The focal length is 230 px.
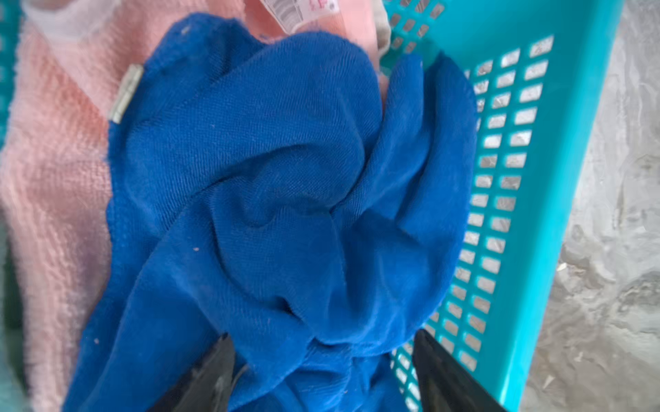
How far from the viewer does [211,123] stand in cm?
9.5

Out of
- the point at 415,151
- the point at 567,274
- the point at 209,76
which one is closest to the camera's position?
the point at 209,76

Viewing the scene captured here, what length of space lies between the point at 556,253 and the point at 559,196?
0.088 ft

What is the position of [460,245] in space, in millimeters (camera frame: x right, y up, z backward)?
(77, -18, -129)

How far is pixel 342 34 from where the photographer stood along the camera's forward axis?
11.4 cm

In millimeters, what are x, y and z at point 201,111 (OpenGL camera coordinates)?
(-49, 38, -93)

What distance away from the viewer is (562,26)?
0.332ft

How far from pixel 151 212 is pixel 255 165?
0.163 ft

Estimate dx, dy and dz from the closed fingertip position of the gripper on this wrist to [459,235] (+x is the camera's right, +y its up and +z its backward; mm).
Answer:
(76, 38, -33)

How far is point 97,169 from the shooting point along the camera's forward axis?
0.335 feet

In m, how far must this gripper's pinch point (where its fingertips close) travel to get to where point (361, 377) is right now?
0.066

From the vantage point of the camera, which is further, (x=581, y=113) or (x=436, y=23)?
(x=436, y=23)

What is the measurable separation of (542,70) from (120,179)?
20.0 centimetres

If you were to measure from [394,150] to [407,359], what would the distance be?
14.4cm

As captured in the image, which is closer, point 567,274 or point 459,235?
point 459,235

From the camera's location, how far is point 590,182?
0.800ft

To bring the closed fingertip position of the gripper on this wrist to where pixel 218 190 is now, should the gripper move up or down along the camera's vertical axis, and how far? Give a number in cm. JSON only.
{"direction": "up", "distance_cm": 6.0}

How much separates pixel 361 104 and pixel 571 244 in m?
0.301

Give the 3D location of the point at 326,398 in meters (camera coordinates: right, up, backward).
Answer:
(0.001, -0.091, -0.121)

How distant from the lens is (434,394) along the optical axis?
7.7 cm

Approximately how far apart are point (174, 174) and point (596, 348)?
1.537ft

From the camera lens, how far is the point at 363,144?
111mm

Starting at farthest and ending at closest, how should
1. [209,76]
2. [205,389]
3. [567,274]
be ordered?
[567,274] > [209,76] > [205,389]

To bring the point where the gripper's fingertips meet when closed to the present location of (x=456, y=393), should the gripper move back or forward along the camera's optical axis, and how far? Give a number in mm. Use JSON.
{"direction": "back", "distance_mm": 31}

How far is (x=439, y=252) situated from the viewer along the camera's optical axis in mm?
128

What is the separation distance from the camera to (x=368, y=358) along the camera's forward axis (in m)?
0.141

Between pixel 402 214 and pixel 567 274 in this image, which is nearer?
pixel 402 214
